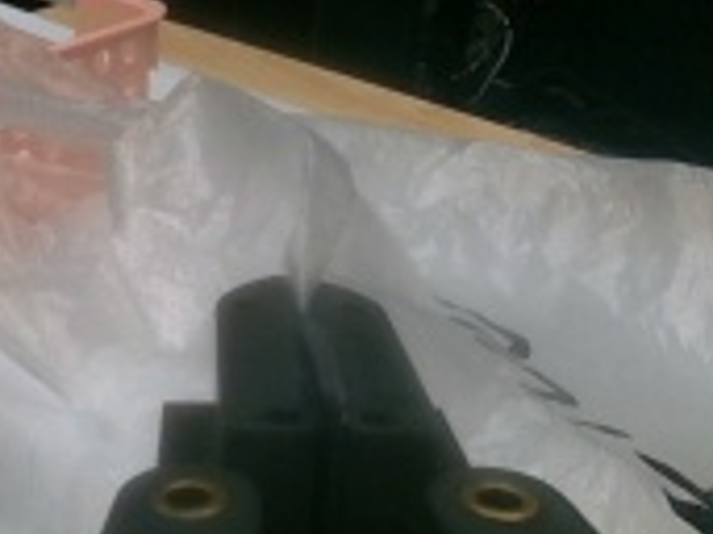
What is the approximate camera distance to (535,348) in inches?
13.63

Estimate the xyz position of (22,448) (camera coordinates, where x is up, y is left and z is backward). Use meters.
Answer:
(-0.059, 0.109, -0.281)

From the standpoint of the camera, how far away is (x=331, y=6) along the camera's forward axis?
1.577m

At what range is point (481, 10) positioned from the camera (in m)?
1.981

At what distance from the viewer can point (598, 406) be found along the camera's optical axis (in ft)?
1.055

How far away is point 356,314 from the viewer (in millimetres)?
102

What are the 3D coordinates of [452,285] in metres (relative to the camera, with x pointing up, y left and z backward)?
(-0.008, -0.037, -0.374)

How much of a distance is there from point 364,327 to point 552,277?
27.7 cm

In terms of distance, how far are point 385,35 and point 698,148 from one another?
24.44 inches

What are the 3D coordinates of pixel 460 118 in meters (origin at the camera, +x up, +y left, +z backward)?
(0.088, -0.060, -0.567)

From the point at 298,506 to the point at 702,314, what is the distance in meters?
0.294

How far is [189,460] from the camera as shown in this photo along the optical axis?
0.080 meters

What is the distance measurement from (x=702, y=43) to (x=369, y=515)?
1.823 m

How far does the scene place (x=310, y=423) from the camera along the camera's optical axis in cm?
8.0

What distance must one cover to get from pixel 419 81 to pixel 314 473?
6.056 ft

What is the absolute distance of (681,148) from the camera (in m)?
1.838

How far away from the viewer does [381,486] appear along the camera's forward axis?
0.078 m

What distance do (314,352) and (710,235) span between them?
11.45 inches
